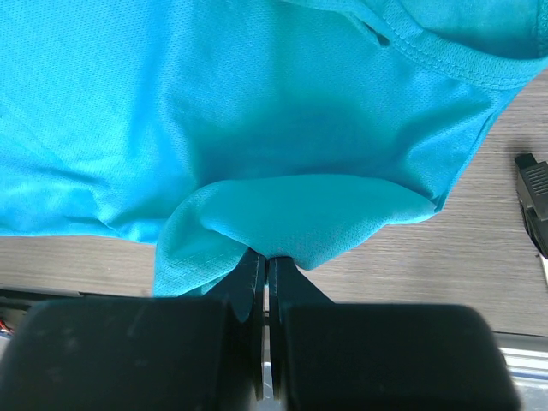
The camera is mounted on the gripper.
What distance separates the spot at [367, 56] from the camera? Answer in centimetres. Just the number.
16.4

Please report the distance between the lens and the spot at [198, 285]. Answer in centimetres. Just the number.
16.9

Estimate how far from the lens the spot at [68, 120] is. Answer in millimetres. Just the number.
222

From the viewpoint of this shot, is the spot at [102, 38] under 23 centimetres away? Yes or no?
Yes.

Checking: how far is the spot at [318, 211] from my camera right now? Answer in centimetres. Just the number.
15.7

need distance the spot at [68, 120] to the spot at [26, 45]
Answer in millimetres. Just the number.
48

